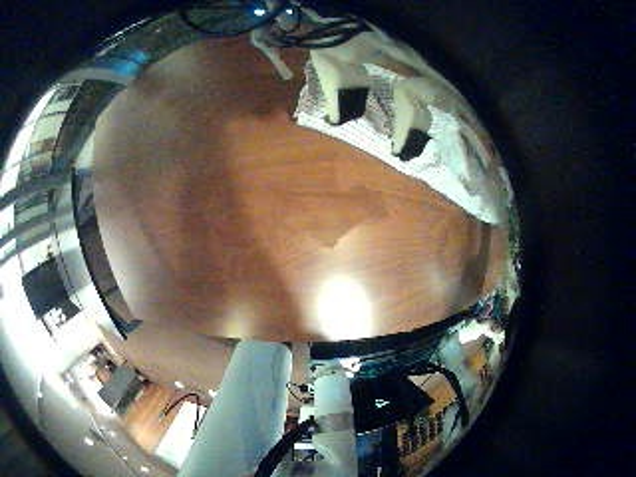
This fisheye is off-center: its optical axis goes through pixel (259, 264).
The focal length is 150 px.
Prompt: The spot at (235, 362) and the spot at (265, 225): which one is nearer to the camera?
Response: spot at (265, 225)

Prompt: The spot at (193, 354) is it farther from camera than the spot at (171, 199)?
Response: yes

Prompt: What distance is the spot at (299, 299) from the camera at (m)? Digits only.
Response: 0.198

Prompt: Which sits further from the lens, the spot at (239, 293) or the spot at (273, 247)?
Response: spot at (239, 293)

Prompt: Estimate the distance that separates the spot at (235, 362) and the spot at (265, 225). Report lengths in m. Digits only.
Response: 1.109

